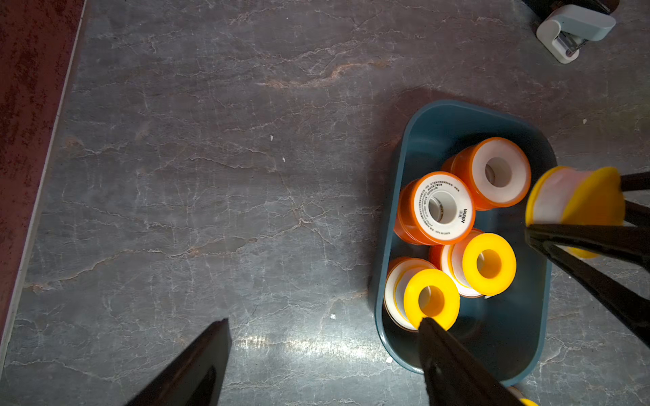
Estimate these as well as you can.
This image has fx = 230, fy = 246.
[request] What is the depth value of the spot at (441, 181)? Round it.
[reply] Maybe 24 cm.
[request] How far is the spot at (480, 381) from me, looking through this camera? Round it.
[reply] Estimated at 6 cm.
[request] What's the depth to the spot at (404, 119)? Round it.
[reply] I'd estimate 29 cm.
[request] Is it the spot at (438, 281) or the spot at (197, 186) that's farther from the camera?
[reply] Looks like the spot at (197, 186).
